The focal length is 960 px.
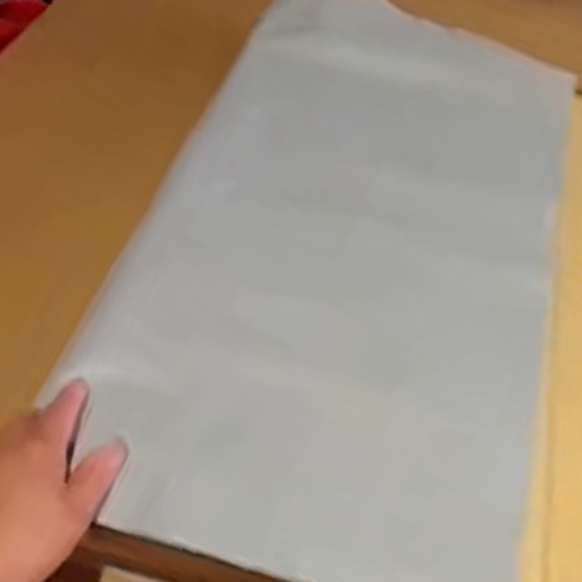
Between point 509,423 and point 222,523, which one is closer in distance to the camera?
point 222,523

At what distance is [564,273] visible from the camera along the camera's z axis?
0.724 meters

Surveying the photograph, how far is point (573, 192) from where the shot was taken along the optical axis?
2.587 feet

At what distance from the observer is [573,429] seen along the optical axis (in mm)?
628

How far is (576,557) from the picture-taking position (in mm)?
563

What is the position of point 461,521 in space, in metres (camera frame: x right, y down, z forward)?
(0.099, 0.135, 0.584)

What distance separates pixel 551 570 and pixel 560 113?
1.413 feet

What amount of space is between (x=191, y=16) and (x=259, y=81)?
19.82 inches

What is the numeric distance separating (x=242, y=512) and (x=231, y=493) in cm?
1.4

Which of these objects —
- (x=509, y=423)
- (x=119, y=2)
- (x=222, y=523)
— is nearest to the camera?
(x=222, y=523)

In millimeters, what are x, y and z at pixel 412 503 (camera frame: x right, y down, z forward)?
(72, 126, 594)

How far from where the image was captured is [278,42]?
0.864 metres

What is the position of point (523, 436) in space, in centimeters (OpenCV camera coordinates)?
(14.6, 9.1, 62.6)

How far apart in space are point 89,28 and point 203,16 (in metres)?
0.171

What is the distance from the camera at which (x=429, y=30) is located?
898mm

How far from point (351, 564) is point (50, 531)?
6.75 inches

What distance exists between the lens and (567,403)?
0.643m

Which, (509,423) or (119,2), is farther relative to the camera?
(119,2)

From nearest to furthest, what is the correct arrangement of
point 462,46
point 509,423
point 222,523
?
point 222,523 < point 509,423 < point 462,46

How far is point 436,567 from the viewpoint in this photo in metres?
0.563

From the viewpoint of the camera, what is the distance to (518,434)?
62.7 cm

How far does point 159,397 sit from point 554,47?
0.543m
